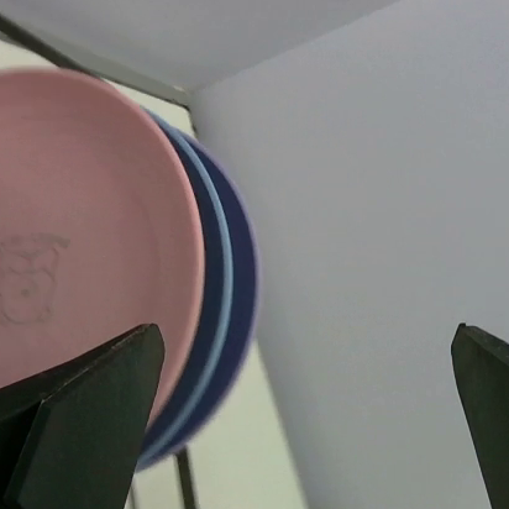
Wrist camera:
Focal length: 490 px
I need the approach-axis distance from the fingertips to the pink plate at pixel (x=80, y=248). Use centimeters. Answer in a sentence.
Moving straight along its axis, the tool tip reaches the level of the pink plate at pixel (x=80, y=248) after 6.8 centimeters.

I need the approach-axis distance from the fingertips to the blue plate at pixel (x=179, y=408). Use centimeters. Answer in a sentence.
Moving straight along its axis, the tool tip reaches the level of the blue plate at pixel (x=179, y=408) after 0.9 centimeters.

How should I move, left or right, to get my gripper in line with the blue plate at pixel (x=179, y=408)? Answer in a sentence.
The side of the gripper that the blue plate at pixel (x=179, y=408) is on is the left.

